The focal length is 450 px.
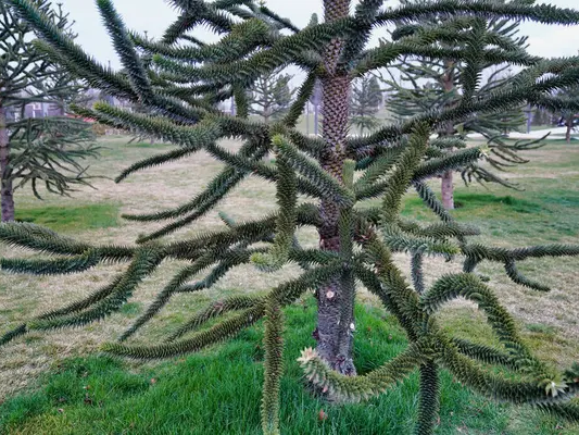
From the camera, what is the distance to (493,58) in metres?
2.77

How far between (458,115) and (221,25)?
5.09ft

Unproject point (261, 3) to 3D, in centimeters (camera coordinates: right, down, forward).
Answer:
(-20, -149, 311)

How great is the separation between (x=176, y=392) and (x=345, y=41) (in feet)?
9.28

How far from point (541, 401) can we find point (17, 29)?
10.7 meters

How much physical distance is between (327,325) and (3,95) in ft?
29.1

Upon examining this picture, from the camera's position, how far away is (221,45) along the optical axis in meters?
2.09

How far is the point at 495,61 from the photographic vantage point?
2.86 metres

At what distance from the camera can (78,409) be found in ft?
11.8

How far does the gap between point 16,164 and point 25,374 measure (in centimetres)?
608

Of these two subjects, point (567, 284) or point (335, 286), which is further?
point (567, 284)

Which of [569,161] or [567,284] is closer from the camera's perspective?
[567,284]

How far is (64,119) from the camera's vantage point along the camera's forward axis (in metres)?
10.1

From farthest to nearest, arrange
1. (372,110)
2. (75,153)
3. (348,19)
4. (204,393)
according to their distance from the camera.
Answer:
1. (372,110)
2. (75,153)
3. (204,393)
4. (348,19)

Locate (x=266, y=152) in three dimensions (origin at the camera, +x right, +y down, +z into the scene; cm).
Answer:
(-17, -47, 325)

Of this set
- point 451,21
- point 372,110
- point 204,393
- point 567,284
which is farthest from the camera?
point 372,110

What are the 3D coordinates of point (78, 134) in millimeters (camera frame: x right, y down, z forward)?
(-5768, -2274, 12197)

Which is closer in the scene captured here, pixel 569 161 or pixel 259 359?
pixel 259 359

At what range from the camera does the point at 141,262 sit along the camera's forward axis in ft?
7.55

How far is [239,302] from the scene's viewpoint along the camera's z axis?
2.34 metres

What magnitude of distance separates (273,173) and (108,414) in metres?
2.35

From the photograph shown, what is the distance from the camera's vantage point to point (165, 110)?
2119 millimetres

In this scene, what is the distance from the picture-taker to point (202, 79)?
6.74ft
